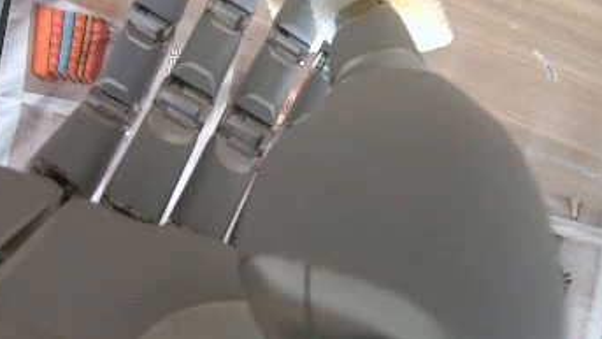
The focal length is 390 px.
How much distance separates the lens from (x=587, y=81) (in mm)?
210

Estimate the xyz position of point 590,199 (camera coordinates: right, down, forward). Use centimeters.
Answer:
(39.7, 3.4, 63.6)

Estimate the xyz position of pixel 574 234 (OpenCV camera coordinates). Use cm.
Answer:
(44.4, 9.4, 75.4)

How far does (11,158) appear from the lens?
59.2 cm

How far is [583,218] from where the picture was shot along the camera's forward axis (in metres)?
0.754

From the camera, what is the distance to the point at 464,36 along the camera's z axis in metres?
0.198

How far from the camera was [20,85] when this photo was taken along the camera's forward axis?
57.7 cm

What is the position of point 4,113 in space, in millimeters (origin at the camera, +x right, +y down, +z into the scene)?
(-501, -86, 578)

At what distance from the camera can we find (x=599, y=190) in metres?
0.528

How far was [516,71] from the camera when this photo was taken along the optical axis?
22.4 cm

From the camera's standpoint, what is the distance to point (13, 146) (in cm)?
59.0

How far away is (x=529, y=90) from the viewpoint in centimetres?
25.1
